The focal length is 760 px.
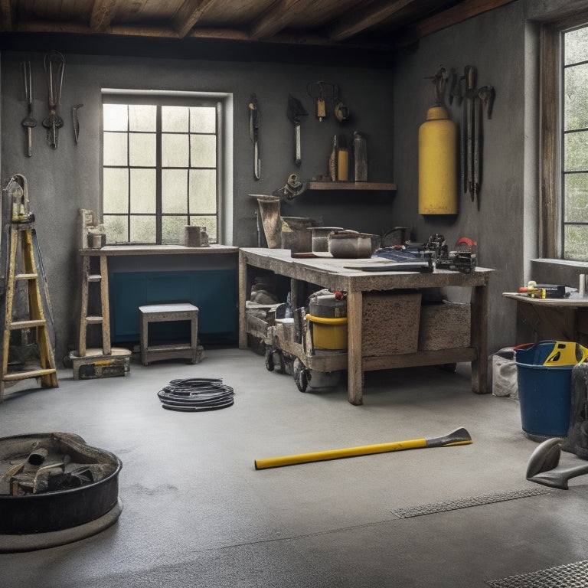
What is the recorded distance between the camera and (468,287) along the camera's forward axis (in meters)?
6.79

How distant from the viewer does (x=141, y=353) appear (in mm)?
6879

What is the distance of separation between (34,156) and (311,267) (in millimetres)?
3028

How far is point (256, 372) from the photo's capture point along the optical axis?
6.40 metres

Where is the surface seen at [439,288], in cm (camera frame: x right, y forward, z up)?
(116, 605, 5)

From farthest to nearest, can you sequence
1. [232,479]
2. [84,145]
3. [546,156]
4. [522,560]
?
[84,145], [546,156], [232,479], [522,560]

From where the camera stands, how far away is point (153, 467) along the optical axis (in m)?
3.95

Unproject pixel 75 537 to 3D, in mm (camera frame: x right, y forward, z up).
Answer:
(-876, 3043, -974)

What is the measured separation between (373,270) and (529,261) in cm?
151

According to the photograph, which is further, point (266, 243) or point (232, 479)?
point (266, 243)

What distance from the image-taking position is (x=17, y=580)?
272cm

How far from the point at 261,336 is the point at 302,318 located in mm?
1340

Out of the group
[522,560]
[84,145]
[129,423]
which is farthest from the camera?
[84,145]

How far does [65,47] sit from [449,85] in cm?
352

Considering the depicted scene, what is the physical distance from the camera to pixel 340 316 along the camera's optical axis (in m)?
5.30

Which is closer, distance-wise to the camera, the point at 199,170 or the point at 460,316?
the point at 460,316

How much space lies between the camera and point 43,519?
3.04 m

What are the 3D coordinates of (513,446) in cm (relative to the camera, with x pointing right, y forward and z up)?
(123, 426, -86)

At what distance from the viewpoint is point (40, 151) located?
6945 mm

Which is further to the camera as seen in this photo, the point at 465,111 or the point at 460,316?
the point at 465,111

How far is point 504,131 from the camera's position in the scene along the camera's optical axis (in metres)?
6.18

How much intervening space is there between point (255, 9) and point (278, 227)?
205cm

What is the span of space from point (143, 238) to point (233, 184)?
104 centimetres
